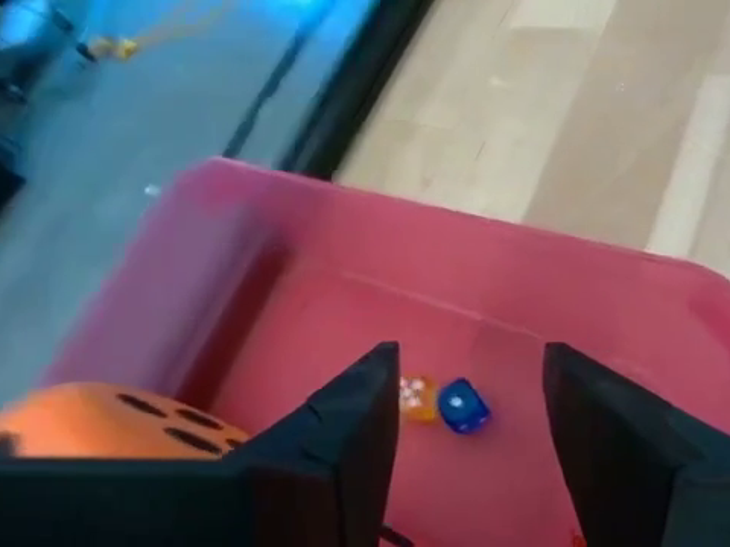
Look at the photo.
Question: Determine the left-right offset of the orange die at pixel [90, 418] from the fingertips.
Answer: Left 85 millimeters.

